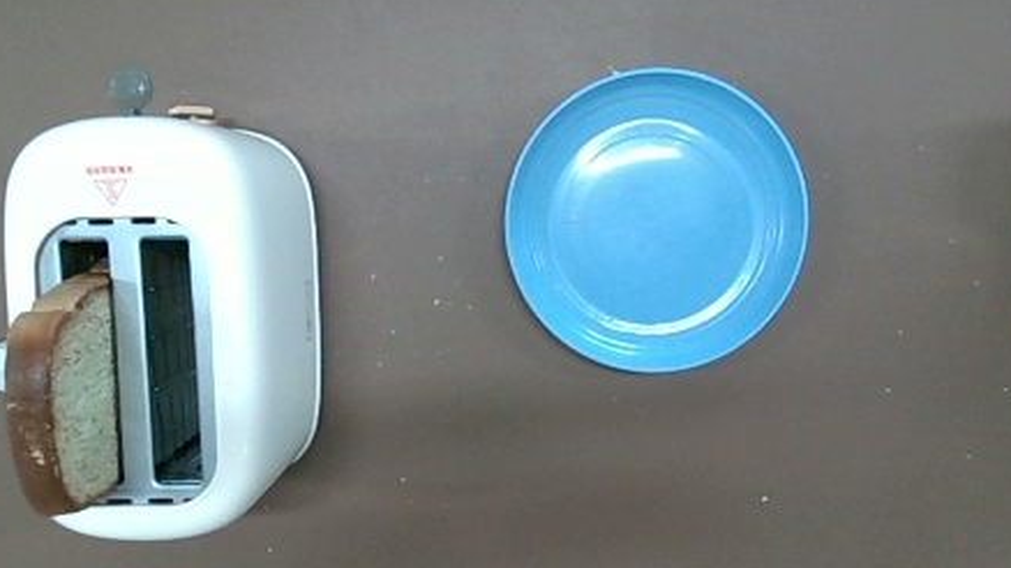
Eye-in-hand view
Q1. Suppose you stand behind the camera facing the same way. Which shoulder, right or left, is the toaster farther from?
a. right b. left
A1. a

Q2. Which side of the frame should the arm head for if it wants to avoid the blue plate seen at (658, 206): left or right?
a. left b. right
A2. a

